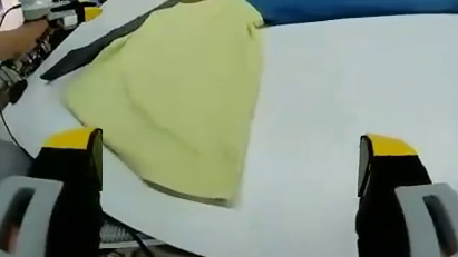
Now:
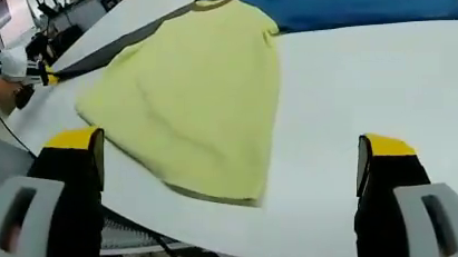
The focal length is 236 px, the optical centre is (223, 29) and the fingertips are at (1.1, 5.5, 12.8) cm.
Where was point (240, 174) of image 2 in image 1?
[215, 172]
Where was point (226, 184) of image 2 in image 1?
[202, 181]
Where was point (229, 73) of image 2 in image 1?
[211, 67]
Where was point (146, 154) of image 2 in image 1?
[125, 148]
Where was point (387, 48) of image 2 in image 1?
[378, 42]
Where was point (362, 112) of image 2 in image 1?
[350, 111]
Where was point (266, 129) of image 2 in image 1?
[245, 124]
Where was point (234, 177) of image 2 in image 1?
[209, 175]
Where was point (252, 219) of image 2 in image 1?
[225, 219]
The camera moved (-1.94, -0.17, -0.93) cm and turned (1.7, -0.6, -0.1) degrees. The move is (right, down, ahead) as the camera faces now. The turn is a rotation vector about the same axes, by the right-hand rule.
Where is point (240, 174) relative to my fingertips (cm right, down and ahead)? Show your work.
Match in image 1: (215, 172)
Lens distortion: too large to triangulate
Depth ≈ 17.9 cm
Right of the camera ≈ 1.5 cm
Down from the camera ≈ 12.8 cm
Offset = (right, down, depth) − fingertips = (1.5, 12.8, 17.9) − (1.1, 5.5, 12.8) = (0.4, 7.3, 5.1) cm
Between the fingers? no
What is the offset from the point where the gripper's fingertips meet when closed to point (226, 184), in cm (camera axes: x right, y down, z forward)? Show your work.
Match in image 1: (202, 181)
Lens distortion: too large to triangulate
Depth ≈ 17.5 cm
Right of the camera ≈ 0.3 cm
Down from the camera ≈ 13.7 cm
Offset = (right, down, depth) − fingertips = (0.3, 13.7, 17.5) − (1.1, 5.5, 12.8) = (-0.8, 8.2, 4.7) cm
Between the fingers? no
